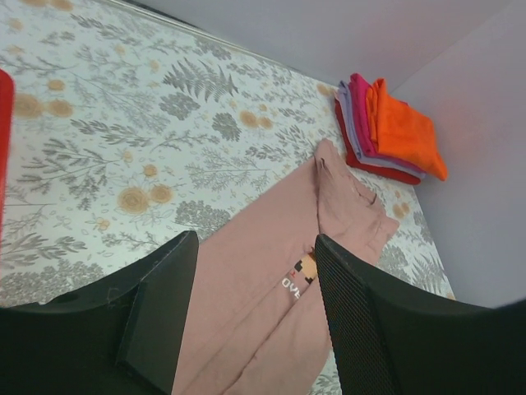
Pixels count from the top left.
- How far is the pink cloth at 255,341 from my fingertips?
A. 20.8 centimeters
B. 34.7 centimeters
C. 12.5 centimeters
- B
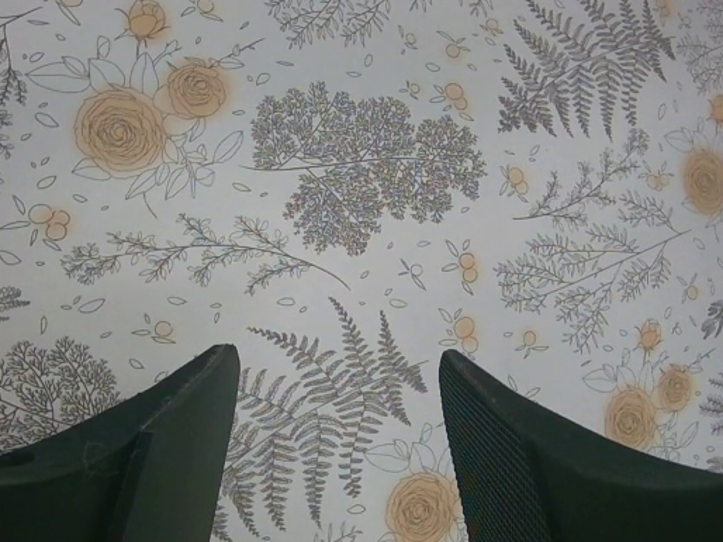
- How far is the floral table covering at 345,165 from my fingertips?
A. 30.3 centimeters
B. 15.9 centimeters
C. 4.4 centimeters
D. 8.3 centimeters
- B
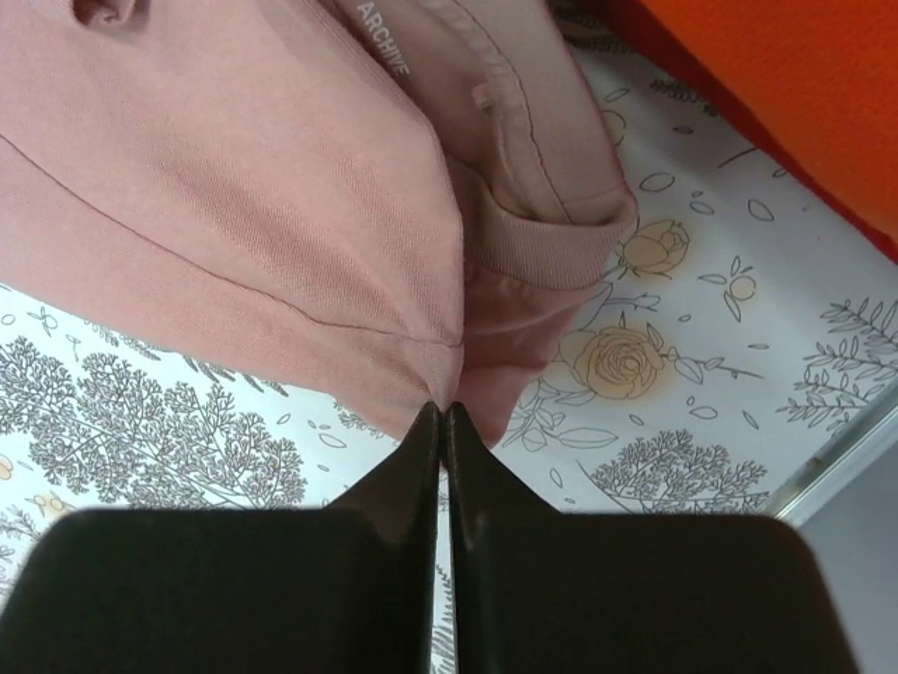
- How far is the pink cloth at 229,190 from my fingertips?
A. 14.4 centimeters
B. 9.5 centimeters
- B
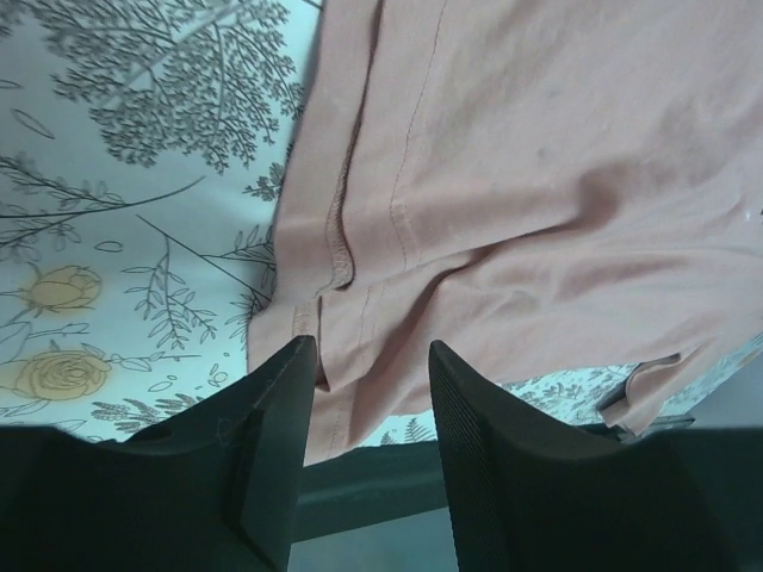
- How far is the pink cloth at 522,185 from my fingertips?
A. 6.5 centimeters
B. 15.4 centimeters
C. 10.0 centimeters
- C
